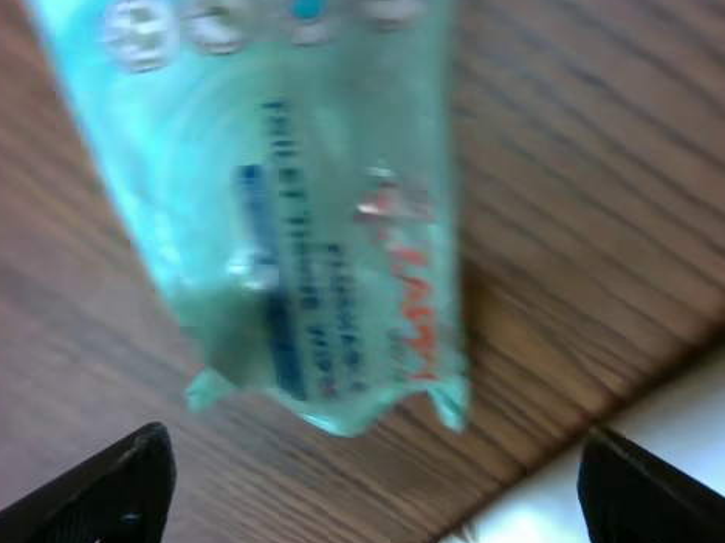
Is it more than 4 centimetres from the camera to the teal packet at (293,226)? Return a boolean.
true
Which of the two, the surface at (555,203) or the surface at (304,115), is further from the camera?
surface at (555,203)
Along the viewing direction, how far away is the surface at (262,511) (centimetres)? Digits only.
16.1
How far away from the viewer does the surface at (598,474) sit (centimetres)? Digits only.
8.6
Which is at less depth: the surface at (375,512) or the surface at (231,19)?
surface at (231,19)
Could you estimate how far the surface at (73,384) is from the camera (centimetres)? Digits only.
14.8
